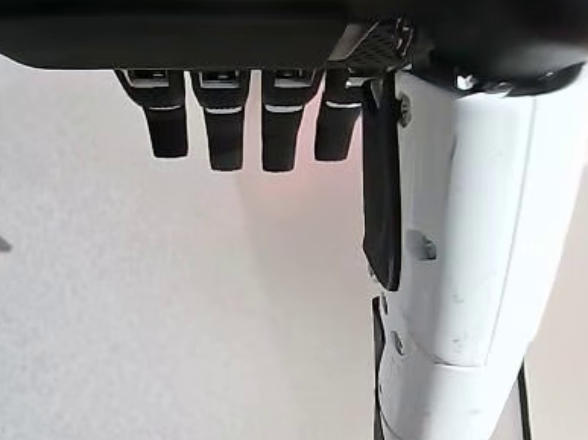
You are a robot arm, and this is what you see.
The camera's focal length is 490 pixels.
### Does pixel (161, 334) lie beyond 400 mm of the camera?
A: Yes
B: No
A: Yes

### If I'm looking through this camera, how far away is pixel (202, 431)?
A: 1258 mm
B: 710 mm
B: 710 mm

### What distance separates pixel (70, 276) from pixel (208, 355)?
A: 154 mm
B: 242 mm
B: 242 mm

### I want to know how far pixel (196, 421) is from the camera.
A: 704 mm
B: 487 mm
A: 704 mm

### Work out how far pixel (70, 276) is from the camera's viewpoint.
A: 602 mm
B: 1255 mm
A: 602 mm

